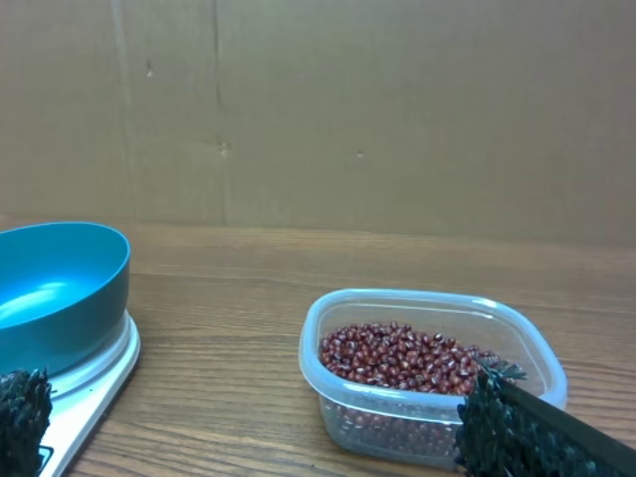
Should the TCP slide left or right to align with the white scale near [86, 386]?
My answer: left.

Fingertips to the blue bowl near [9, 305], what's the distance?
It's 37.0 centimeters.

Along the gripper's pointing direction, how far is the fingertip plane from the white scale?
17.4 centimeters forward.

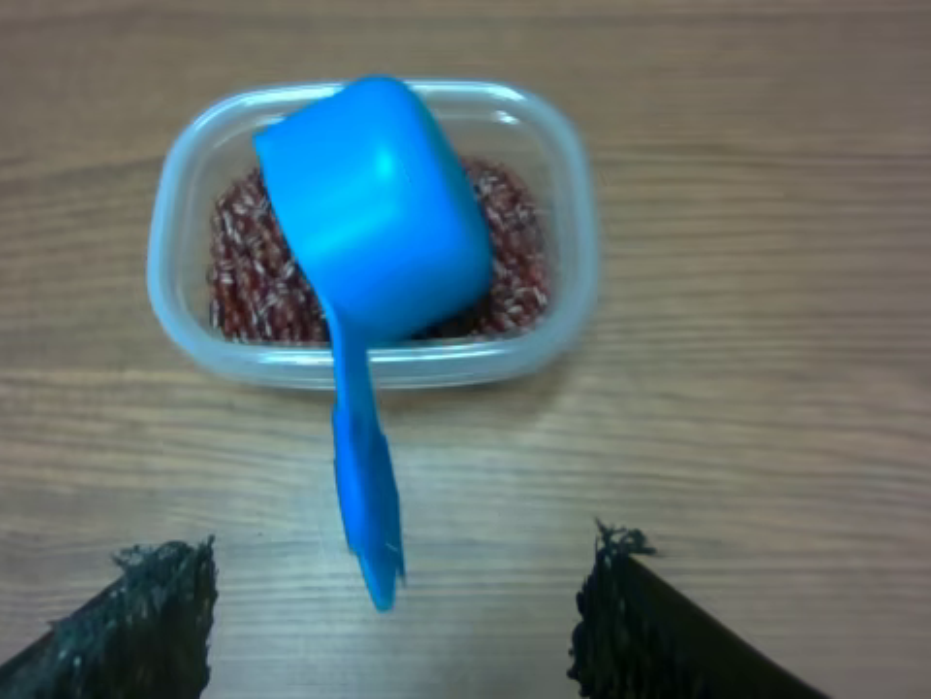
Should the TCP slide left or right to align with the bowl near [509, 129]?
My answer: right.

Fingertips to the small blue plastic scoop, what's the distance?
It's 12.2 centimeters.

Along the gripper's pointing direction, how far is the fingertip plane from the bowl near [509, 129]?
18.6 centimeters forward.

